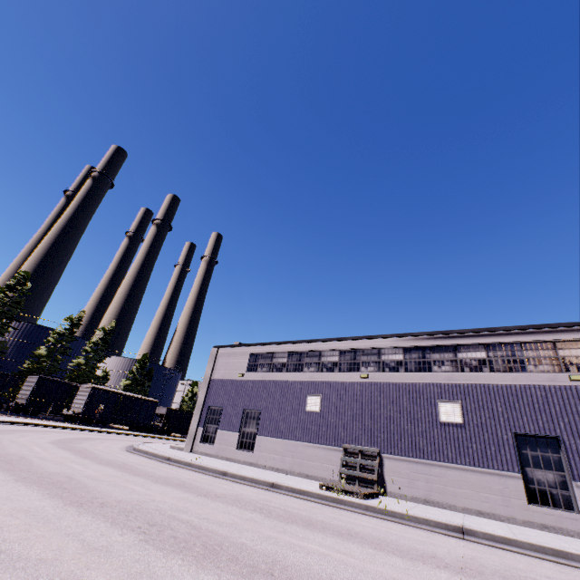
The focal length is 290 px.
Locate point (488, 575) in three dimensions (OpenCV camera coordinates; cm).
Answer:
(387, 559, 567)

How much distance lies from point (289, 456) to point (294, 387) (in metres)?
3.88

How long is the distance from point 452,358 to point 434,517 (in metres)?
7.41

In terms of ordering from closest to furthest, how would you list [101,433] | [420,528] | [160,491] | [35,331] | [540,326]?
[160,491] < [420,528] < [540,326] < [101,433] < [35,331]

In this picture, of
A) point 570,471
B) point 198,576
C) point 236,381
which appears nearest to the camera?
point 198,576

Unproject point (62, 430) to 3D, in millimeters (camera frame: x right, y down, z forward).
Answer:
(-21073, 13029, 26812)

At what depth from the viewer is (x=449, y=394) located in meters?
14.1

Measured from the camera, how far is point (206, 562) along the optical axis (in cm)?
428

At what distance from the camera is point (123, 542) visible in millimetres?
4516

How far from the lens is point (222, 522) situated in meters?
6.39

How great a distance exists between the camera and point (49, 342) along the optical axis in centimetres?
4422

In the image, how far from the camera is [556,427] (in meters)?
11.6

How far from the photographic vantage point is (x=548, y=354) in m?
13.0

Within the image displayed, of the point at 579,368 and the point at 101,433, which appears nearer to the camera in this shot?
the point at 579,368

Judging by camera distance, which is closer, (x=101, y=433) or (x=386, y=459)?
(x=386, y=459)

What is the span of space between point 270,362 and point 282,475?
23.5 ft

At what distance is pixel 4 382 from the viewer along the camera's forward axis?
3462 cm

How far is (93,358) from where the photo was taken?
164 feet

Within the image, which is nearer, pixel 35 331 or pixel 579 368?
pixel 579 368

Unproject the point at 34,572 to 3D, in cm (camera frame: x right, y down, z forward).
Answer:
(-292, 323, 332)

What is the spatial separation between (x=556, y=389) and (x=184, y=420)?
172 ft

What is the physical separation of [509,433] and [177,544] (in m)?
13.6

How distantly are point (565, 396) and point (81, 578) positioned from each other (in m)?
16.2
